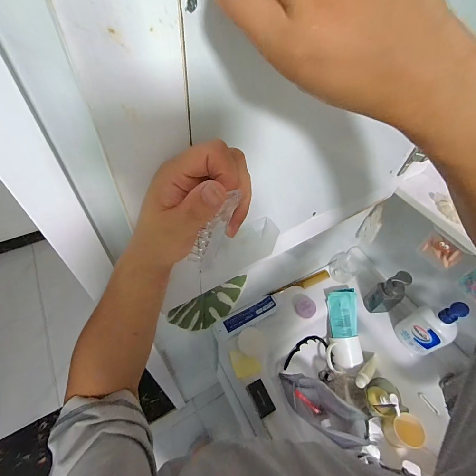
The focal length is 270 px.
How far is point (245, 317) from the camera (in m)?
0.683
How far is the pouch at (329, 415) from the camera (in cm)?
66.6
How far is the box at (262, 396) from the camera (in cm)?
58.9
